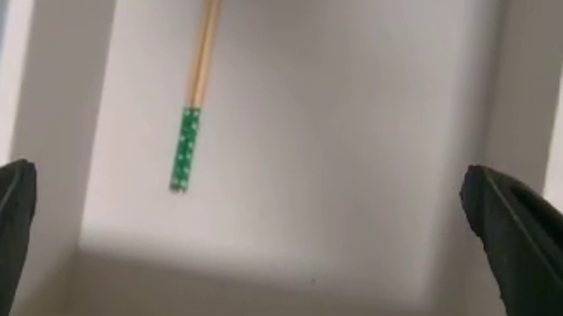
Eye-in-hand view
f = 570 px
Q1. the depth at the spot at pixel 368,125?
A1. The depth is 48.0 cm.

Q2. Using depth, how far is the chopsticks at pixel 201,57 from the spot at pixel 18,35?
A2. Close to 17.0 cm.

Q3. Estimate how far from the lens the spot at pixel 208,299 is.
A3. 46.7 cm from the camera.

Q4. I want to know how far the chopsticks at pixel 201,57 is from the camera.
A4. 48.4 cm.

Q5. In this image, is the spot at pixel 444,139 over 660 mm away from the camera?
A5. No.

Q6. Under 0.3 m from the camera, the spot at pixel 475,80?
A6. No.

